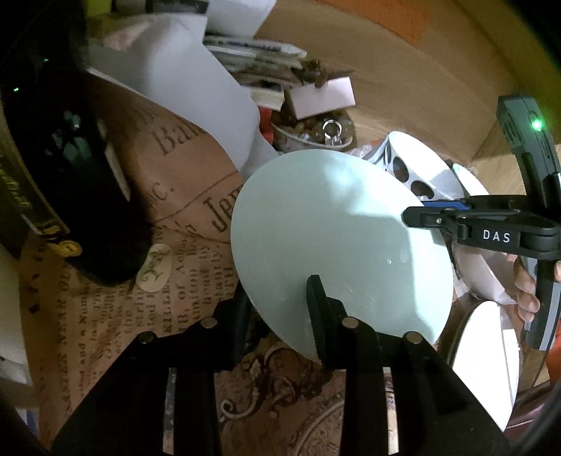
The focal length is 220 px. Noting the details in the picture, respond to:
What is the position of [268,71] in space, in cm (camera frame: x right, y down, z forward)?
(-0.8, -11.8, 13.2)

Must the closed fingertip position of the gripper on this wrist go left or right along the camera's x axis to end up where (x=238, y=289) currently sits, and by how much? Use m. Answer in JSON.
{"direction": "left", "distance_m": 0.020}

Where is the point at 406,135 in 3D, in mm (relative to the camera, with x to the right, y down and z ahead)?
(201, -145, 274)

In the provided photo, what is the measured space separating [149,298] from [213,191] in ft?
0.273

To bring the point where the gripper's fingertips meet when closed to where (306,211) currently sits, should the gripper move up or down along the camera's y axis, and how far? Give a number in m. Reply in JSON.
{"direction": "up", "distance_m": 0.046}

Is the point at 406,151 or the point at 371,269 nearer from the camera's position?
the point at 371,269

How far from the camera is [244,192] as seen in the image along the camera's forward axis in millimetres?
137

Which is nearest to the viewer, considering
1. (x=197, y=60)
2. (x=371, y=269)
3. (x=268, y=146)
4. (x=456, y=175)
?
(x=197, y=60)

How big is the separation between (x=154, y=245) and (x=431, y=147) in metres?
0.480

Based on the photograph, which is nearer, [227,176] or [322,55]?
[227,176]

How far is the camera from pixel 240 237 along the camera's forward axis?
11.9 cm

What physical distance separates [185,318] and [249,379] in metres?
0.054

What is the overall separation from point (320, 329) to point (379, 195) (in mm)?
145

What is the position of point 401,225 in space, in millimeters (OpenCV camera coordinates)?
(111, -2, 172)

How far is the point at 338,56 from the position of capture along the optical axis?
8.01 inches

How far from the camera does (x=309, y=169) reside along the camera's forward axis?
0.565 feet

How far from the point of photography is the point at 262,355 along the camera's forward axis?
111 millimetres

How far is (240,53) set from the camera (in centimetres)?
10.9

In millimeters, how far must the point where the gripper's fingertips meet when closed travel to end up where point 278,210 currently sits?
50

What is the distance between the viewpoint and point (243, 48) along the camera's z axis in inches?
4.33

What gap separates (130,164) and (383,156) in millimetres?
291

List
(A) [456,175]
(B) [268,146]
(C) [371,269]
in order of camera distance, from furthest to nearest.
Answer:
(A) [456,175]
(B) [268,146]
(C) [371,269]

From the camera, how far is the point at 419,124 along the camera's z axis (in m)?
0.291

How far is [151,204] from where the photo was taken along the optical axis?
12.7 cm

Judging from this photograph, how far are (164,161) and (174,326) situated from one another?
10.1 centimetres

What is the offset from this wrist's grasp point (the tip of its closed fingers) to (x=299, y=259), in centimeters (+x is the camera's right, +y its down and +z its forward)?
(1.4, -1.4, 0.6)

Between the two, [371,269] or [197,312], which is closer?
[197,312]
